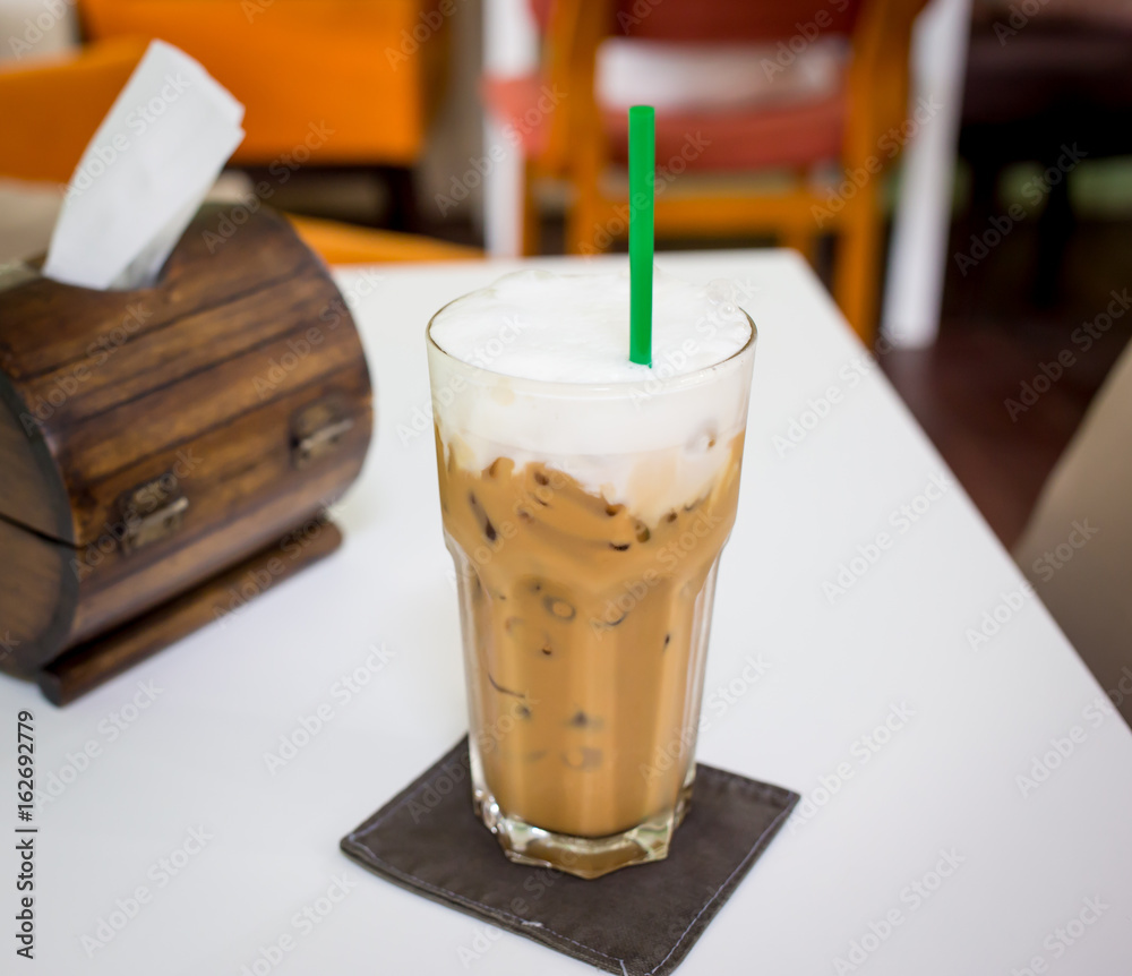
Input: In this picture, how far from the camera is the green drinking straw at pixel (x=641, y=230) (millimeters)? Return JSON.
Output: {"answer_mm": 401}
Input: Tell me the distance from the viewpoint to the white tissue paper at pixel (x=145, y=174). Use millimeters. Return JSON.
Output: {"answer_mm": 508}
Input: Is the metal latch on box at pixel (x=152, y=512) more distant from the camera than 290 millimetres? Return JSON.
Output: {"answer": true}
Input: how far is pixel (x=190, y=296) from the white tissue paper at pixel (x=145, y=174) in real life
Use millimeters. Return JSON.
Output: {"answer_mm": 43}
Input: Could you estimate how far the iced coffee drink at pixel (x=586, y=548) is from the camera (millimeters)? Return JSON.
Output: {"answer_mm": 429}
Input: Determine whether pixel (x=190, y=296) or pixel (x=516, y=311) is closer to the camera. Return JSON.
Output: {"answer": "pixel (x=516, y=311)"}
